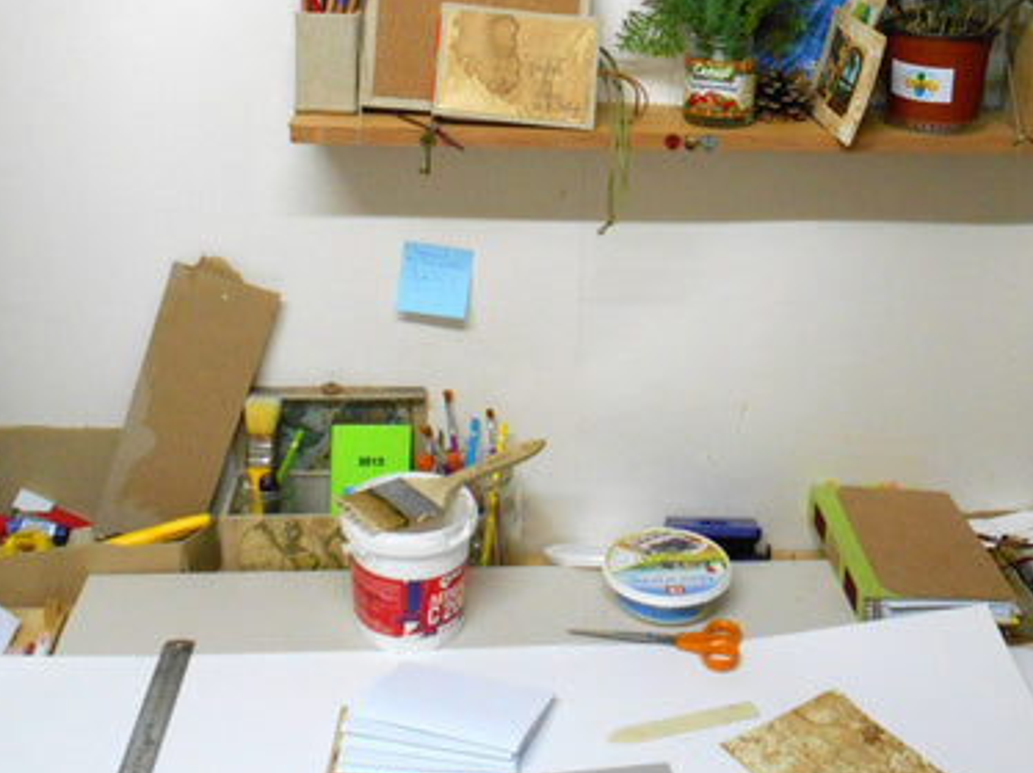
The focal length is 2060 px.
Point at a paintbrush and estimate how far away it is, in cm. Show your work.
Location: (423, 492)
Edge pixels: (349, 517), (545, 443)
Apparent size = sqrt((545 - 349)^2 + (517 - 443)^2) = 210 px
True size ≈ 21.8 cm
Depth = focal length * true size / apparent size = 2060 * 21.8 / 210 = 213.8 cm
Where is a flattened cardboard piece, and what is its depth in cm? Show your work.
Location: (186, 396)
Edge pixels: (136, 528), (233, 271)
Apparent size = sqrt((233 - 136)^2 + (528 - 271)^2) = 275 px
True size ≈ 31.5 cm
Depth = focal length * true size / apparent size = 2060 * 31.5 / 275 = 236.0 cm
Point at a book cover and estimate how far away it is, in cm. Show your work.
Location: (907, 550)
Edge pixels: (810, 509), (1015, 600)
Apparent size = sqrt((1015 - 810)^2 + (600 - 509)^2) = 224 px
True size ≈ 25.1 cm
Depth = focal length * true size / apparent size = 2060 * 25.1 / 224 = 230.8 cm
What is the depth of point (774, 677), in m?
2.115
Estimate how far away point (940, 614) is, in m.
2.204
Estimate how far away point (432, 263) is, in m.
2.389
